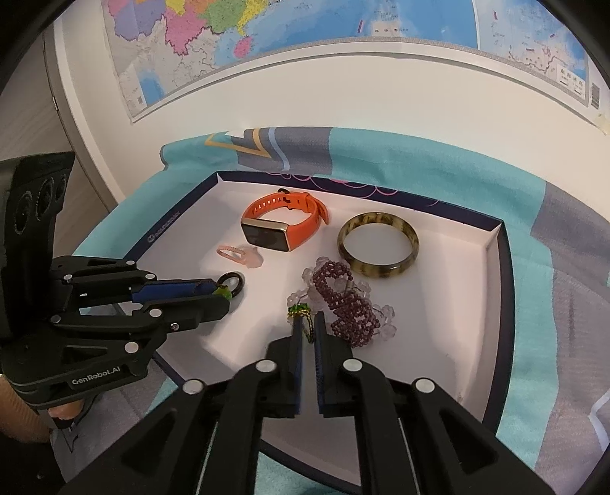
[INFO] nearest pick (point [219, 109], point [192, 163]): Point [219, 109].
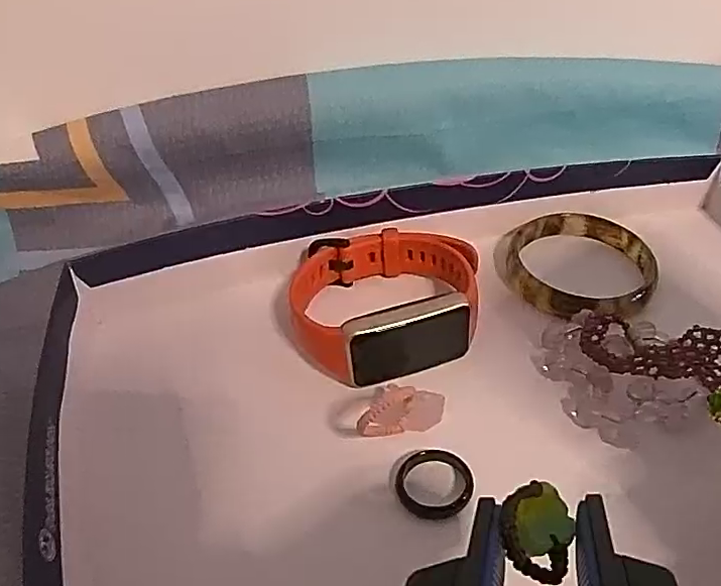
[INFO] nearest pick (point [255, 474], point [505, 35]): Point [255, 474].
